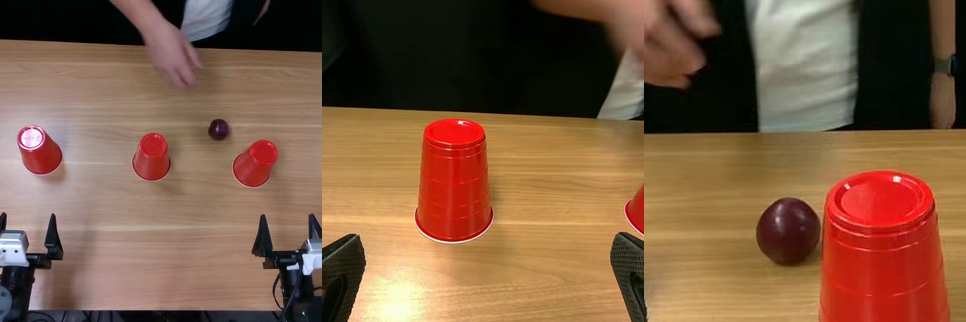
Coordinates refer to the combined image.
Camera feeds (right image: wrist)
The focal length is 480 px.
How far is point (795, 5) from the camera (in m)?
0.63
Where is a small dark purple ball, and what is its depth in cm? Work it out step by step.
Position in the image: (788, 232)
Edge pixels: (766, 209), (813, 256)
Apparent size = √((813 - 766)² + (256 - 209)²) = 66 px
Physical size ≈ 5.5 cm
Distance from the camera = focal length × physical size / apparent size = 480 × 5.5 / 66 = 40.0 cm
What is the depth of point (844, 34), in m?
0.66
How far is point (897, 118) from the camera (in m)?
0.71
